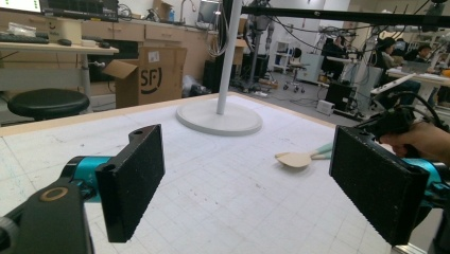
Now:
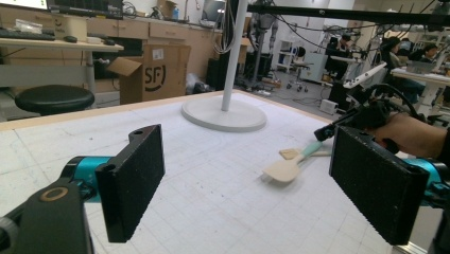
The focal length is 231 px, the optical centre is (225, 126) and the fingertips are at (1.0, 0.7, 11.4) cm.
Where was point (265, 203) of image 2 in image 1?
[260, 210]
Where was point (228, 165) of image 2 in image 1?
[223, 171]
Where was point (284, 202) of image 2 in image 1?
[280, 209]
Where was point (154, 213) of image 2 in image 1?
[145, 223]
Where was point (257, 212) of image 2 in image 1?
[252, 219]
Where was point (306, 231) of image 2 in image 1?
[302, 239]
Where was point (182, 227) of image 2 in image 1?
[174, 237]
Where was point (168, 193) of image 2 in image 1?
[160, 201]
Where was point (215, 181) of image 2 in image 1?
[210, 188]
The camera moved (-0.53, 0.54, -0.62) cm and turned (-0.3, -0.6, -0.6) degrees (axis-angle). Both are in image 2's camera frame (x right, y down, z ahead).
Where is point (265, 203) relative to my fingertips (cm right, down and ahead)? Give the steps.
Match in image 1: (260, 210)
Lens distortion: small
Without the rotation = (260, 210) rotated by (0.3, 0.6, 0.6) degrees = (262, 209)
Parallax in y = 209 − 203 = 6 px, too small to triangulate
Depth by eye ≈ 28.9 cm
Right of the camera = (x − centre x) × depth / focal length = (265 − 225) × 28.9 / 231 = 5.0 cm
Down from the camera = (y − centre y) × depth / focal length = (203 − 126) × 28.9 / 231 = 9.6 cm
From the fingertips = (right, down, depth) − fingertips = (5.0, 9.6, 28.9) − (1.0, 0.7, 11.4) = (4.0, 8.9, 17.5) cm
Is that point where the fingertips would close? no
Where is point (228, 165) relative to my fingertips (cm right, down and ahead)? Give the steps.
Match in image 1: (223, 171)
Lens distortion: small
Without the rotation = (223, 171) rotated by (0.3, 0.6, 0.6) degrees = (225, 170)
Parallax in y = 170 − 165 = 5 px, too small to triangulate
Depth by eye ≈ 35.9 cm
Right of the camera = (x − centre x) × depth / focal length = (228 − 225) × 35.9 / 231 = 0.5 cm
Down from the camera = (y − centre y) × depth / focal length = (165 − 126) × 35.9 / 231 = 6.1 cm
From the fingertips = (right, down, depth) − fingertips = (0.5, 6.1, 35.9) − (1.0, 0.7, 11.4) = (-0.5, 5.4, 24.5) cm
Is that point where the fingertips would close? no
